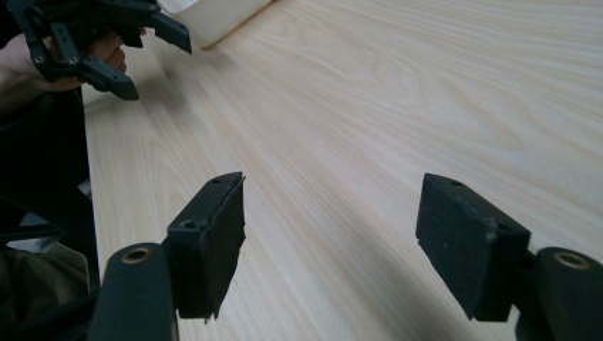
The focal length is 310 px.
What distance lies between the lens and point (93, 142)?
33.9cm

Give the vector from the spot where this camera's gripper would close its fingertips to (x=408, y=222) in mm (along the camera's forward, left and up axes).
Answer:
(37, -43, -19)

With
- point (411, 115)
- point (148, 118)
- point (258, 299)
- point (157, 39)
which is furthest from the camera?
point (157, 39)

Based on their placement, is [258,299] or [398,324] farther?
[258,299]

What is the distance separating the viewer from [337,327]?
0.441 ft

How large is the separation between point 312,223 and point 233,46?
253mm

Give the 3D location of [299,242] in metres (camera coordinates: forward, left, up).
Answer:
(0.167, 0.001, -0.039)

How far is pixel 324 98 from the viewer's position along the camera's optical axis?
0.228 m

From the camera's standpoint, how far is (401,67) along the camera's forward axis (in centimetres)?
21.5

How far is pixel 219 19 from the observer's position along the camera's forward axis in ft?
1.115

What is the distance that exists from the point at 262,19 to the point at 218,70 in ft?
0.284

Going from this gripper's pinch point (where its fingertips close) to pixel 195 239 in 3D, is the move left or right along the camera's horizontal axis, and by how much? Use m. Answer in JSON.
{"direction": "left", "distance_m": 0.031}

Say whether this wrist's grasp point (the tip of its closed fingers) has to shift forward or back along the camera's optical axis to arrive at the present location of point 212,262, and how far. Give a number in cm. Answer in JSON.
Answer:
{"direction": "back", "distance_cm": 4.1}

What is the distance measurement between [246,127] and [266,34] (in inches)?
5.34

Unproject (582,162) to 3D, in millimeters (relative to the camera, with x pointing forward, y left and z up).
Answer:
(135, -123, 3)

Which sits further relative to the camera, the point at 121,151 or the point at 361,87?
the point at 121,151

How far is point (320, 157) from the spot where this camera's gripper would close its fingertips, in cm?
8.5

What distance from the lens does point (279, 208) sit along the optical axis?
0.185m

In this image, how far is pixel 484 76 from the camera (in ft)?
0.599

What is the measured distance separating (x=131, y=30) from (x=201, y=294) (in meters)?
0.306

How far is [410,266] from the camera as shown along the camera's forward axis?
0.451ft

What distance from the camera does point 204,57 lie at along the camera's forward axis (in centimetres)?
35.5

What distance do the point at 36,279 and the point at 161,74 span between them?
0.248 m

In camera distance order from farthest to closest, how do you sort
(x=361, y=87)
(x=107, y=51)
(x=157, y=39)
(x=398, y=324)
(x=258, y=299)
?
(x=157, y=39) → (x=107, y=51) → (x=361, y=87) → (x=258, y=299) → (x=398, y=324)

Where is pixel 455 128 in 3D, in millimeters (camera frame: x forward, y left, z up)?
(170, -85, 23)

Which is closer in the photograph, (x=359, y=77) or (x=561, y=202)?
(x=561, y=202)

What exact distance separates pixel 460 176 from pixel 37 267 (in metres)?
0.367
